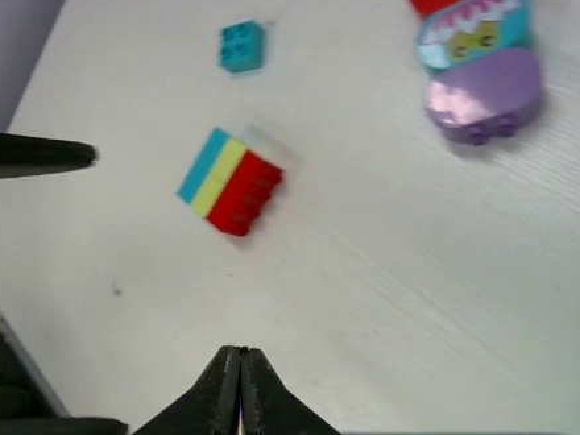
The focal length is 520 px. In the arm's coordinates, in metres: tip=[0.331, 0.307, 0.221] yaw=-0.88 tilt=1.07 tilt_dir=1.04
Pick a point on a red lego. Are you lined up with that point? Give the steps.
Red lego: pixel (253, 181)
Where the gripper would land if lowered straight down: (427, 348)
Offset right in the picture ≈ -0.113 m
Offset up in the picture ≈ 0.123 m
Picture right, in the arm's axes = (cos(yaw), sin(yaw)) = (cos(-0.88), sin(-0.88)) = (0.637, -0.771)
Picture up, in the arm's axes = (-sin(yaw), cos(yaw)) = (0.771, 0.637)
Move = offset right × picture right + offset up × picture up = -0.113 × (0.637, -0.771) + 0.123 × (0.771, 0.637) = (0.023, 0.165) m
Goal = tip + move = (0.331, 0.307) + (0.023, 0.165) = (0.354, 0.472) m
Distance to move = √(0.023² + 0.165²) = 0.167 m
Lined up (within 0.02 m)? 0.167 ≥ 0.02, so no
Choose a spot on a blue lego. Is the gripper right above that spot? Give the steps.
Blue lego: pixel (241, 40)
Where the gripper would land if lowered straight down: (427, 348)
Offset right in the picture ≈ -0.126 m
Offset up in the picture ≈ 0.244 m
Picture right, in the arm's axes = (cos(yaw), sin(yaw)) = (cos(-0.88), sin(-0.88)) = (0.637, -0.771)
Picture up, in the arm's axes = (-sin(yaw), cos(yaw)) = (0.771, 0.637)
Move = offset right × picture right + offset up × picture up = -0.126 × (0.637, -0.771) + 0.244 × (0.771, 0.637) = (0.108, 0.253) m
Goal = tip + move = (0.331, 0.307) + (0.108, 0.253) = (0.439, 0.560) m
Distance to move = √(0.108² + 0.253²) = 0.275 m
Lined up (within 0.02 m)? 0.275 ≥ 0.02, so no
